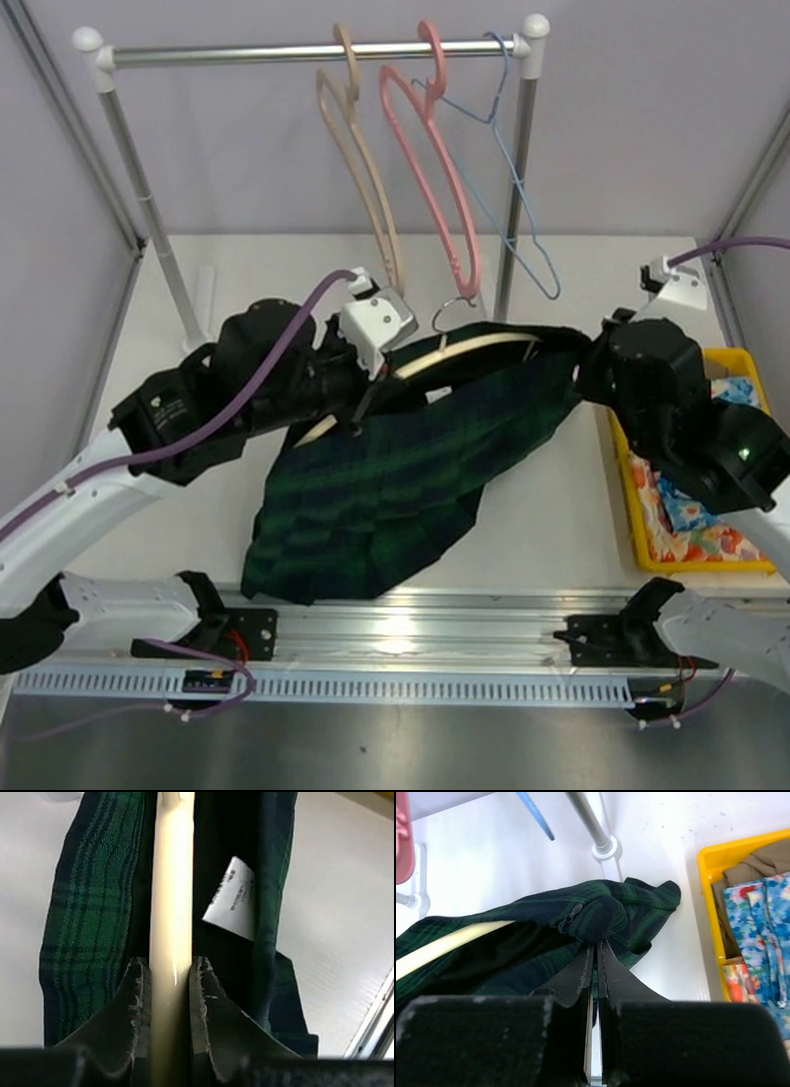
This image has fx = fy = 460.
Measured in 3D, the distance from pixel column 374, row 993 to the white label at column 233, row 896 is 0.347 m.
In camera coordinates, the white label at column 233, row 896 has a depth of 0.190 m.
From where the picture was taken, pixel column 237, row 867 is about 0.192 m away.
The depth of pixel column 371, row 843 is 0.526 m.
